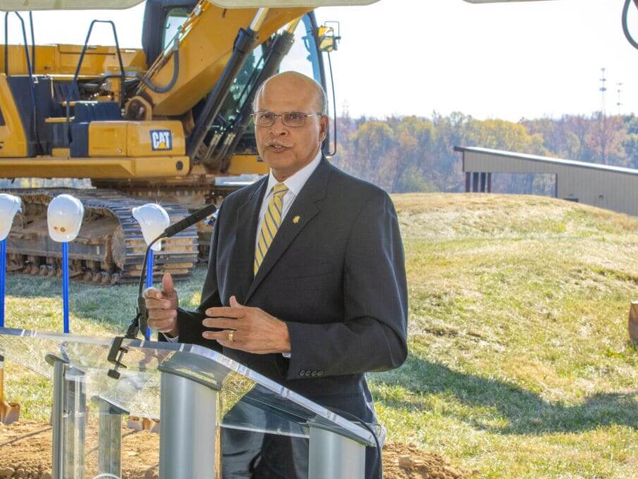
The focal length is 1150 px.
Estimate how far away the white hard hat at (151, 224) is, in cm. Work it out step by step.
Opposite edges: (139, 205), (159, 249)
Real size across the view ≈ 28.6 cm
Size in pixels = √((159 - 139)² + (249 - 205)²) = 48 px
Distance from the camera = focal length · real size / size in pixels = 1150 · 28.6 / 48 = 685.2 cm
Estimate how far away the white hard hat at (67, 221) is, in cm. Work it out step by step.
Opposite edges: (66, 193), (66, 243)
Real size across the view ≈ 30.5 cm
Size in pixels = 243 - 193 = 50 px
Distance from the camera = focal length · real size / size in pixels = 1150 · 30.5 / 50 = 701.5 cm
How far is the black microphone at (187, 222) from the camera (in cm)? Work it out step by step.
Opposite edges: (148, 242), (216, 207)
Real size across the view ≈ 19.0 cm
Size in pixels = √((216 - 148)² + (242 - 207)²) = 76 px
Distance from the camera = focal length · real size / size in pixels = 1150 · 19.0 / 76 = 287.5 cm
